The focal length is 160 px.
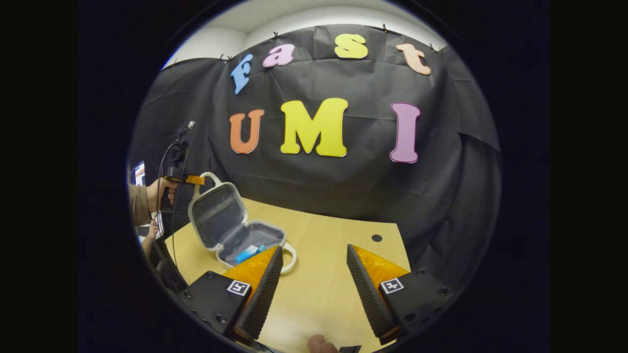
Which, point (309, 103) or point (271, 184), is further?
point (271, 184)

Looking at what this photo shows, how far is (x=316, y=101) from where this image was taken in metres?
0.664

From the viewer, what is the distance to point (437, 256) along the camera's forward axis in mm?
728

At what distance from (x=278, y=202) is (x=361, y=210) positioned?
0.489 m

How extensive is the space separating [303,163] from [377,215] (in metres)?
0.497

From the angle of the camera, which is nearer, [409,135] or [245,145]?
[409,135]

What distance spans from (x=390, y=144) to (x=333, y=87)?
0.406 metres

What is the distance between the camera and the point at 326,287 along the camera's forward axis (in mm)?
438

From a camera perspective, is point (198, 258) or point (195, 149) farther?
point (195, 149)

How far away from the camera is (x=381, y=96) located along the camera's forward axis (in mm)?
558

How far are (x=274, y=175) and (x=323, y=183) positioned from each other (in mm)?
286

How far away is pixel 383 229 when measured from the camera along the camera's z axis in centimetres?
73.4

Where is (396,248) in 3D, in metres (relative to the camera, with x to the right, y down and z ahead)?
(0.369, 0.284, 0.589)

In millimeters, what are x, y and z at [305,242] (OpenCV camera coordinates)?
(-25, 255, 675)

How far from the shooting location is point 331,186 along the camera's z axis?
0.816m

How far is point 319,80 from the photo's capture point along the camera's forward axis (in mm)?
609

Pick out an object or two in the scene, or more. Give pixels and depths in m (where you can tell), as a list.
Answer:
- cable (173, 214)
- wooden table (324, 289): 0.430 m
- small white suitcase (230, 230)

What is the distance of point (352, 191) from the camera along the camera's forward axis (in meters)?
0.790
